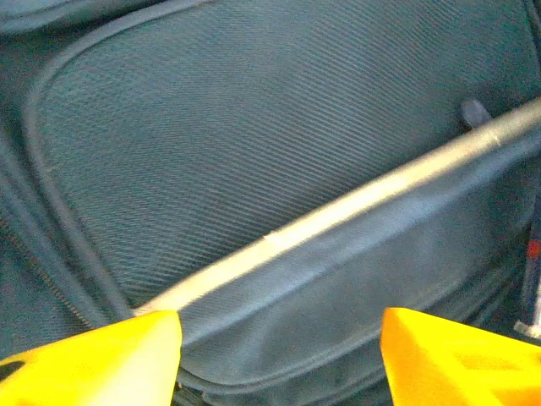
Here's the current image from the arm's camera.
### tool tip to the zipper, distance please
A) 10 cm
B) 14 cm
C) 21 cm
D) 30 cm
A)

